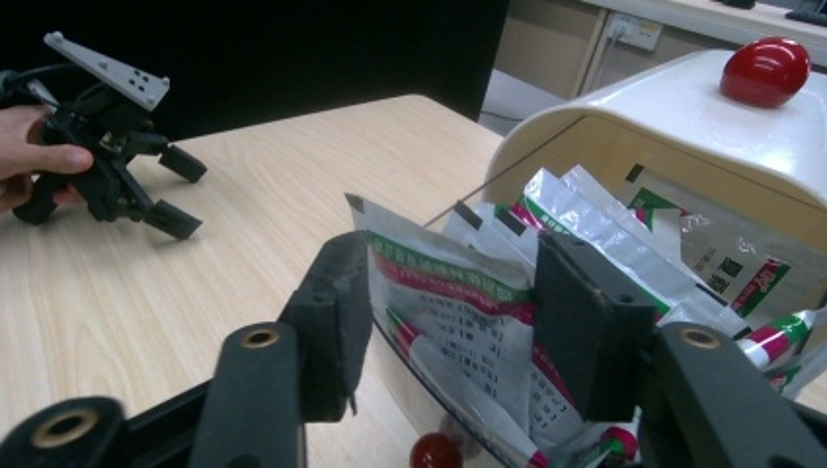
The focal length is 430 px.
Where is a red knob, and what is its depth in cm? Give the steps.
Position in the image: (765, 69)
Edges: (756, 105), (775, 38)
Size in pixels = sqrt((775 - 756)^2 + (105 - 38)^2) = 70 px
True size ≈ 2.4 cm
Distance = focal length * true size / size in pixels = 430 * 2.4 / 70 = 14.7 cm
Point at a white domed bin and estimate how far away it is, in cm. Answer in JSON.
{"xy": [673, 112], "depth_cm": 14.6}
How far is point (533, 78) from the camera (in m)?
1.710
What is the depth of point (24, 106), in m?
0.324
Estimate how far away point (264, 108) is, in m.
1.051
